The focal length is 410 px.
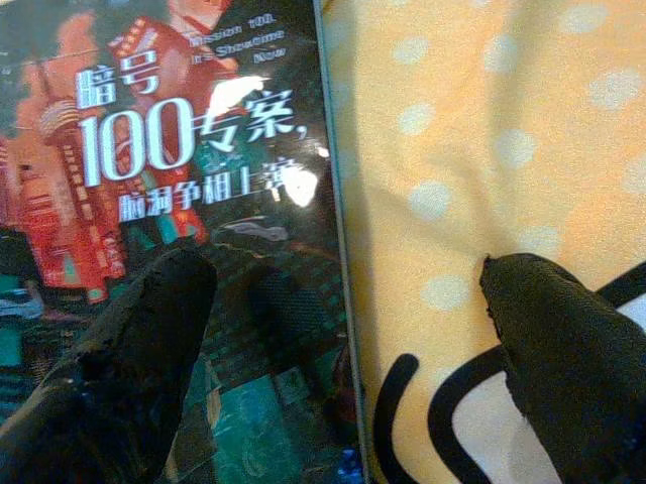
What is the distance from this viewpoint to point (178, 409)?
7.3 cm

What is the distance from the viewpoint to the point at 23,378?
0.13m

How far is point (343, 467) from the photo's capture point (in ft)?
0.32

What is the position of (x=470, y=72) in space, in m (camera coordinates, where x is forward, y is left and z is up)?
(0.112, -0.041, 0.046)

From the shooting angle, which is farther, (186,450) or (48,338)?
(48,338)

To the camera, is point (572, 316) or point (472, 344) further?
point (472, 344)

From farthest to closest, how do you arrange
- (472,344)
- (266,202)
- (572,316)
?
(266,202) → (472,344) → (572,316)

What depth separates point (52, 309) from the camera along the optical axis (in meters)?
0.14

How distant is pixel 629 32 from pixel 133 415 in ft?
0.45

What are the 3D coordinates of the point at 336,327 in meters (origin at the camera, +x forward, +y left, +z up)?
(0.103, -0.004, -0.022)

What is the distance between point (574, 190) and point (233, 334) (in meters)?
0.09

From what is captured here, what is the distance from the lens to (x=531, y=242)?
0.311 ft

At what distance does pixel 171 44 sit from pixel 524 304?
0.13 metres

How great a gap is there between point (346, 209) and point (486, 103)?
4.6cm

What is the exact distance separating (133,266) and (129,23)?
8.2 cm

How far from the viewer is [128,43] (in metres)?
0.14

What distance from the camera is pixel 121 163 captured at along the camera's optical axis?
0.435 ft

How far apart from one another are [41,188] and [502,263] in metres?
0.15

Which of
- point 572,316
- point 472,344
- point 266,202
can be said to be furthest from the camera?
point 266,202

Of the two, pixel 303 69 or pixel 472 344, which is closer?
pixel 472 344

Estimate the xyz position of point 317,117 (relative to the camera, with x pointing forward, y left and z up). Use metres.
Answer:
(0.114, 0.001, 0.034)

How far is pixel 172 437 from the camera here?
71mm

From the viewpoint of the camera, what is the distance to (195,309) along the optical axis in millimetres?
89
